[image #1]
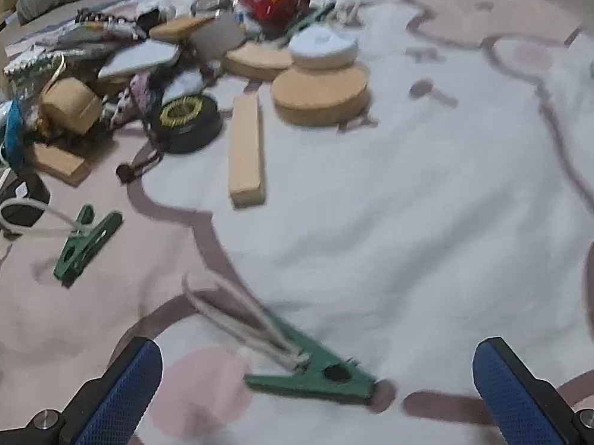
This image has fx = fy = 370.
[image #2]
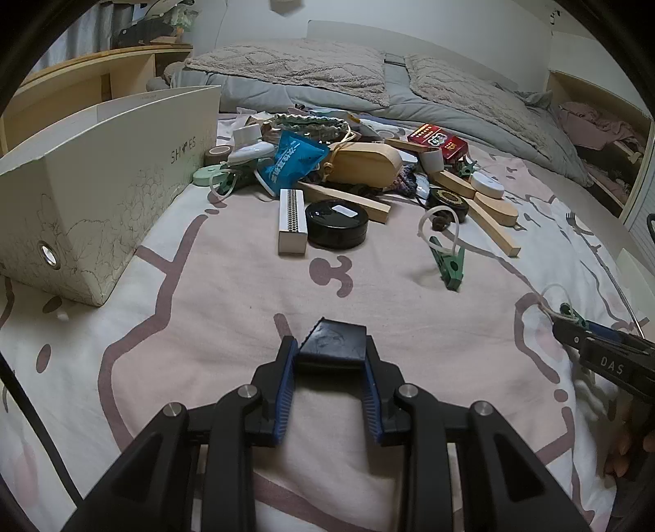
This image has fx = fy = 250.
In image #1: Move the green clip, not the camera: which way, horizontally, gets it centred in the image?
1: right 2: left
1
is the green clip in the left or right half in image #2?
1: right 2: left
1
